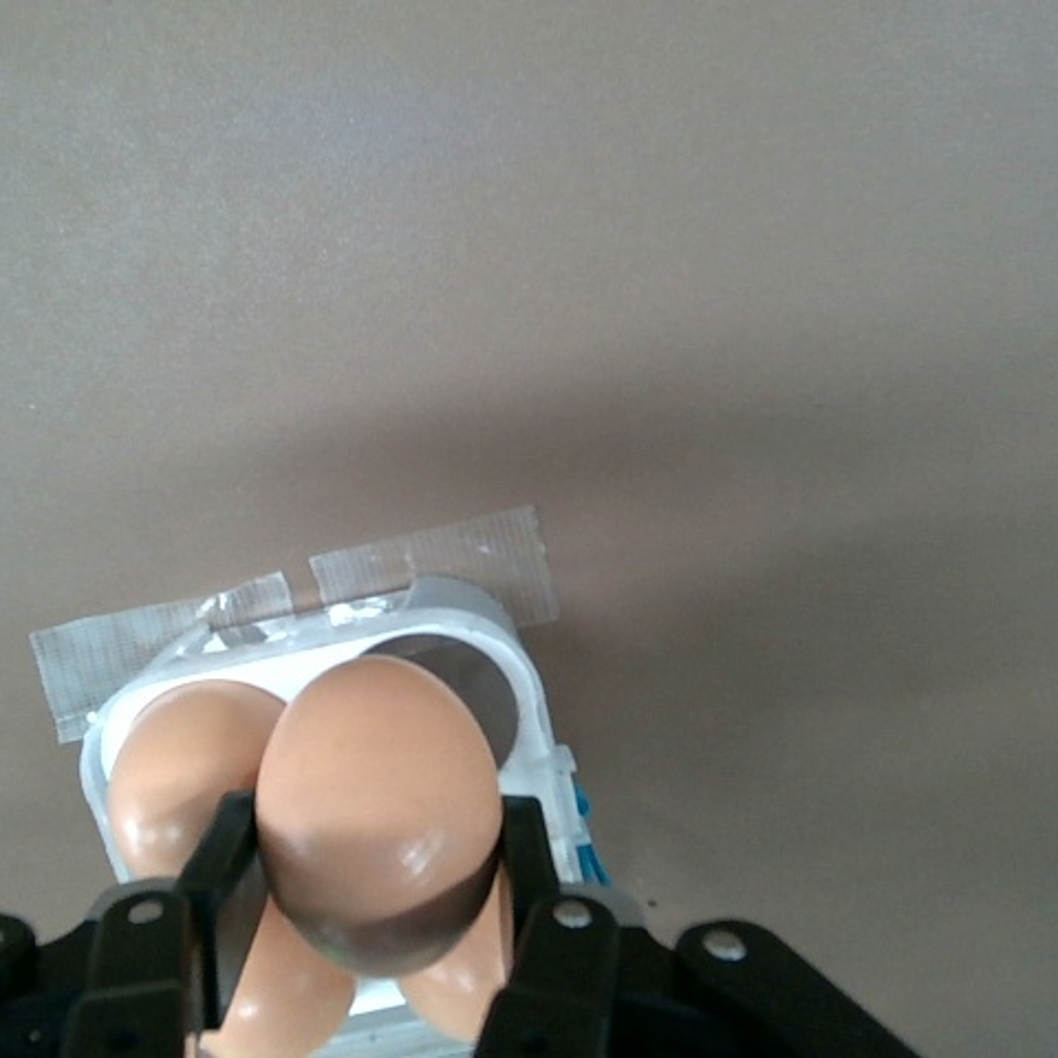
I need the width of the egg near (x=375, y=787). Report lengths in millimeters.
About 41 millimeters.
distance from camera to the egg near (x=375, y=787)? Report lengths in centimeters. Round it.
Around 14 centimeters.
